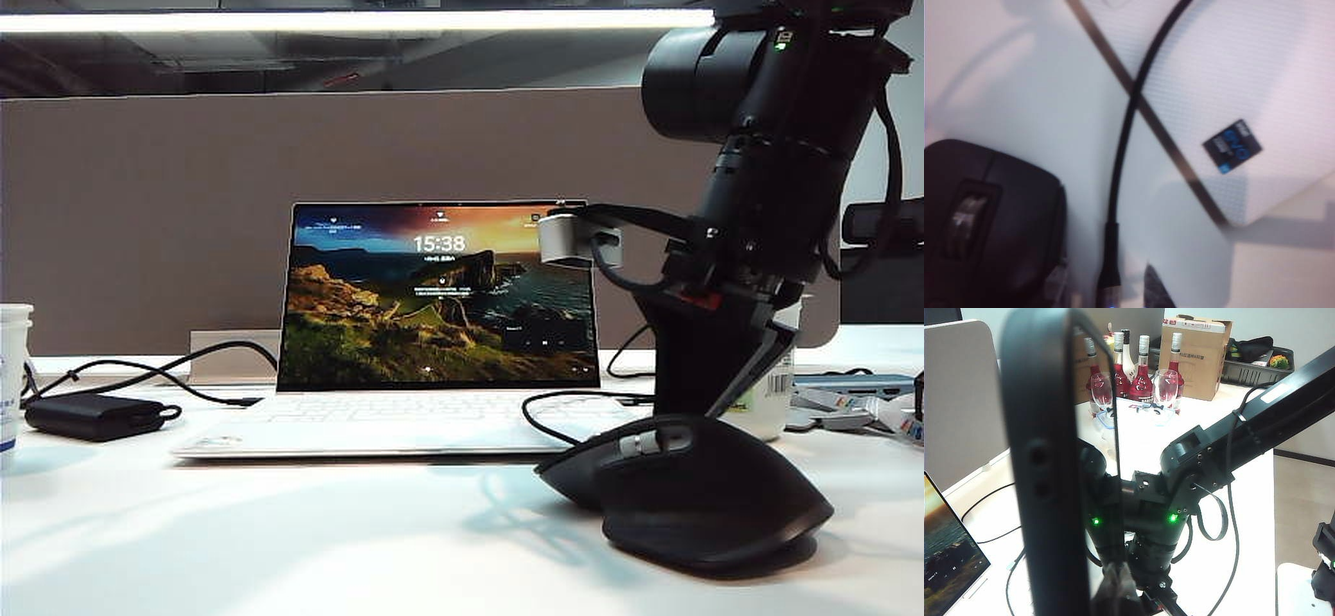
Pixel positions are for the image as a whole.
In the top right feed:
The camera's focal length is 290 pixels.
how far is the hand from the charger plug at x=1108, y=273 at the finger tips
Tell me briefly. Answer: About 1.9 centimeters from the charger plug at x=1108, y=273.
